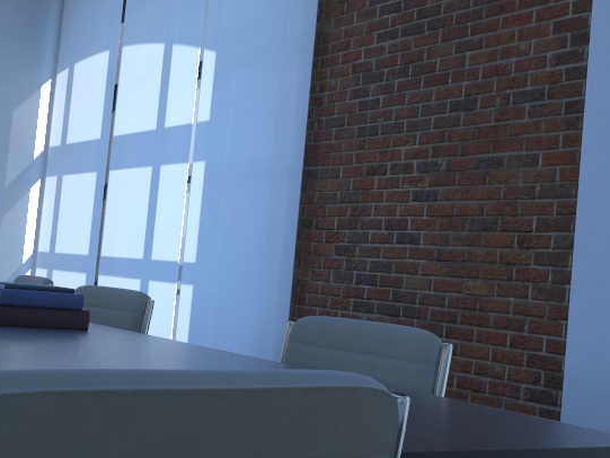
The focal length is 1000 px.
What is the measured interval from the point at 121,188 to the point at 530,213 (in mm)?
3762

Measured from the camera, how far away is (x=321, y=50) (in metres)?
5.30

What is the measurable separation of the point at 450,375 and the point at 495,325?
33 centimetres

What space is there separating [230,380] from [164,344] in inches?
72.3

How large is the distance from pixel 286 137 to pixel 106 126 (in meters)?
2.44

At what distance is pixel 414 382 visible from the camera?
2178 mm

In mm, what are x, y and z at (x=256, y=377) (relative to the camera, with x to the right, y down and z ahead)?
(-38, 117, 787)

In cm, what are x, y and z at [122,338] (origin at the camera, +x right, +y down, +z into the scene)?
(-48, 29, 263)

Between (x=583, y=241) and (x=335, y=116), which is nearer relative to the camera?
(x=583, y=241)

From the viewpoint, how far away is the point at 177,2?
6.61 m

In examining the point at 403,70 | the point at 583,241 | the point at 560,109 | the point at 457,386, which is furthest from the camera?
the point at 403,70

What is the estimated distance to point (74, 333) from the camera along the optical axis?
8.79 feet

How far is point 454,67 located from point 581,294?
4.25ft

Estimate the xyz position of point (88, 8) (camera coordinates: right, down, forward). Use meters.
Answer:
(-1.71, -1.74, 7.90)

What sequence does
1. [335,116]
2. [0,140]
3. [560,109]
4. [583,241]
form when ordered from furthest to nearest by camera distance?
[0,140]
[335,116]
[560,109]
[583,241]

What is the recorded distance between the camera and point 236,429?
2.49 feet

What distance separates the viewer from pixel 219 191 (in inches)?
232

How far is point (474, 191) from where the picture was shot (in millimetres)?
4248

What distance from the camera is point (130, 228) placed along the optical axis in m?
6.83

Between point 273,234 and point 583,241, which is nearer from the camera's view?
point 583,241

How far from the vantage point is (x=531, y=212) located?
397 centimetres

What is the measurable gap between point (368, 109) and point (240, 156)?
107 cm

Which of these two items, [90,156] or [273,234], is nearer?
[273,234]
